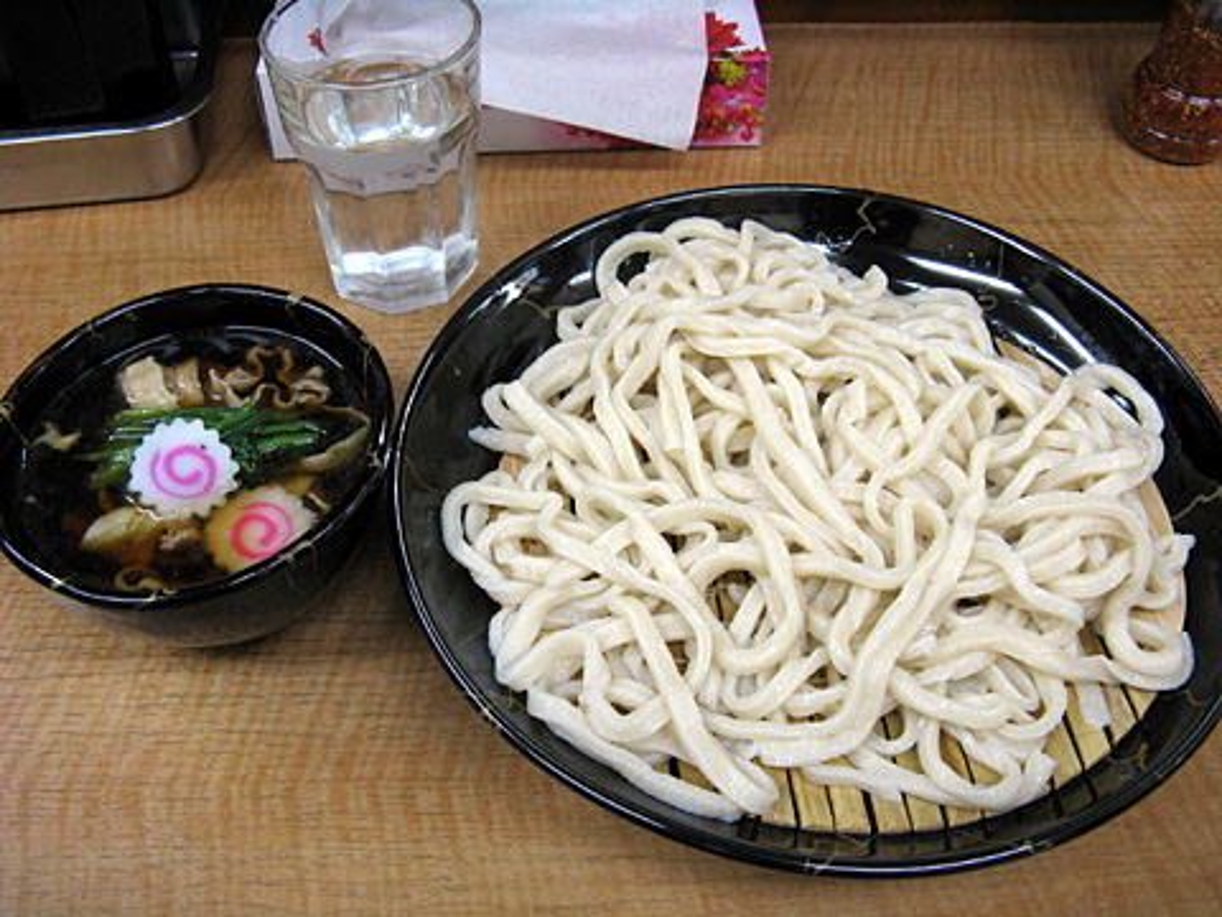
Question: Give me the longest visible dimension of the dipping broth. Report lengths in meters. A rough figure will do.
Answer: About 0.12 m, I think.

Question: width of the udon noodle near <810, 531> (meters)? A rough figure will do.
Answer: Somewhere near 0.25 m.

